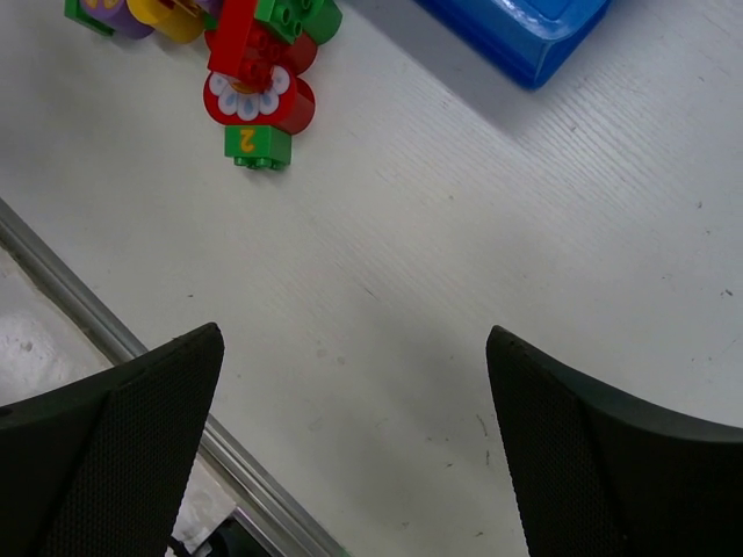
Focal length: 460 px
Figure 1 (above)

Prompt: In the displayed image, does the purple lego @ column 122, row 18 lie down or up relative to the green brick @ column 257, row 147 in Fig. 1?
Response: up

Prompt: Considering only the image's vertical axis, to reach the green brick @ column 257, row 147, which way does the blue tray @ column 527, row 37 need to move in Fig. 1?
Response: down

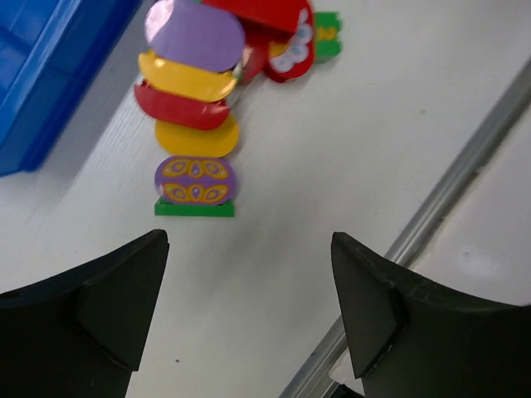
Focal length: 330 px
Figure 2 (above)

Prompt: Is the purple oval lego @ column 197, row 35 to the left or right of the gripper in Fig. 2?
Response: left

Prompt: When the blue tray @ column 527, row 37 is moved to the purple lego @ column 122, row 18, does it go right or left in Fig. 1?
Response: left

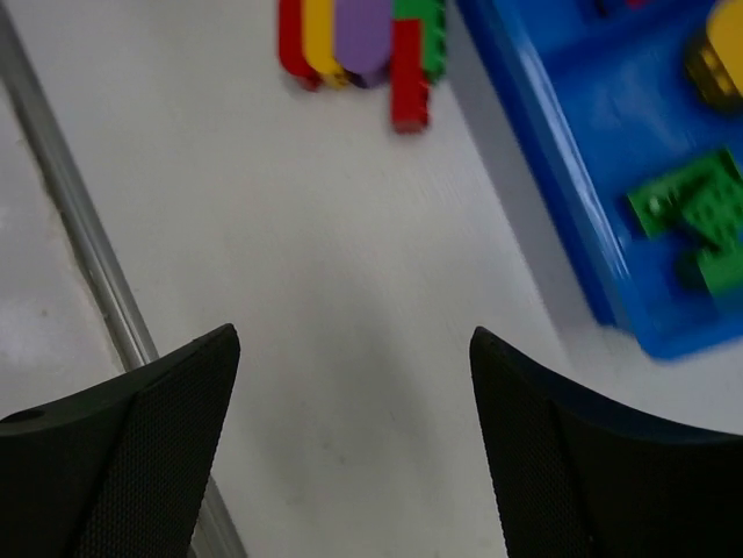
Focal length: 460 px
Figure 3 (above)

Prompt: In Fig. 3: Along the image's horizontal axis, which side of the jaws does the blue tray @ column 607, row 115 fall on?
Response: right

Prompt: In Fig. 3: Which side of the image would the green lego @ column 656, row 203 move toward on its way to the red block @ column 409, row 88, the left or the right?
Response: left

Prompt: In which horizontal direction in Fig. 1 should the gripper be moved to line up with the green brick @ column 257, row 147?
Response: left

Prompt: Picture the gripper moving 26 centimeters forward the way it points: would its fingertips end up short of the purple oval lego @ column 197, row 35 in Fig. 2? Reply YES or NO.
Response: NO

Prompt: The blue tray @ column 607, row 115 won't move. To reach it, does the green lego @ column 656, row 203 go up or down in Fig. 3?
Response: up

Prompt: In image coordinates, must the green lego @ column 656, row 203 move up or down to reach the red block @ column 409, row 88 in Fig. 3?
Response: up

